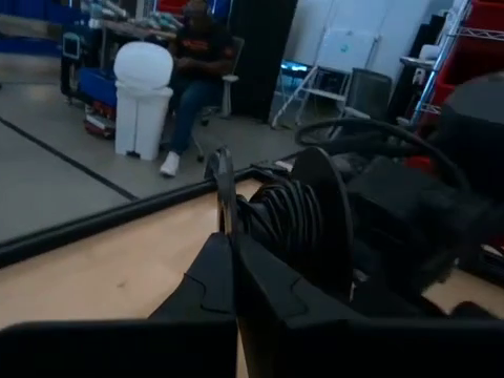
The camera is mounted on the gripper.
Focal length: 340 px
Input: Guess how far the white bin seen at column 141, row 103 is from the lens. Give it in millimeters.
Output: 2656 mm
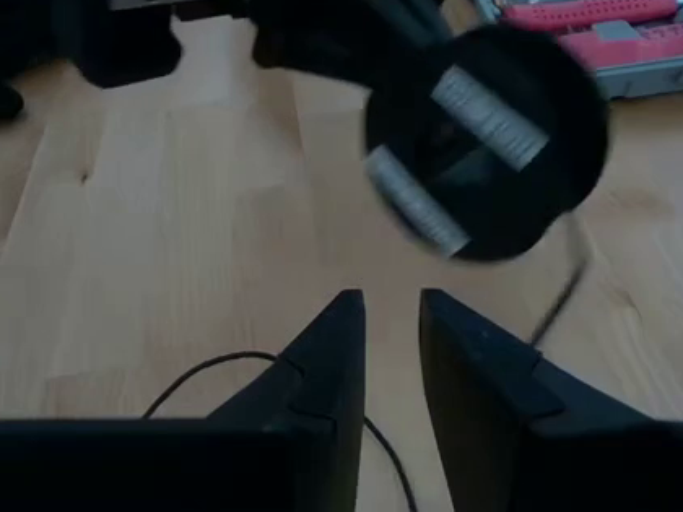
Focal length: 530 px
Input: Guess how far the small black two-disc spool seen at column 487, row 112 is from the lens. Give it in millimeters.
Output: 147 mm
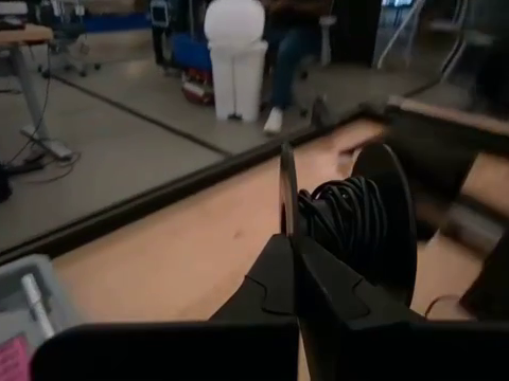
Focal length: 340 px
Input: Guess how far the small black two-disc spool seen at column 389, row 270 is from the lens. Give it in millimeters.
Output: 131 mm
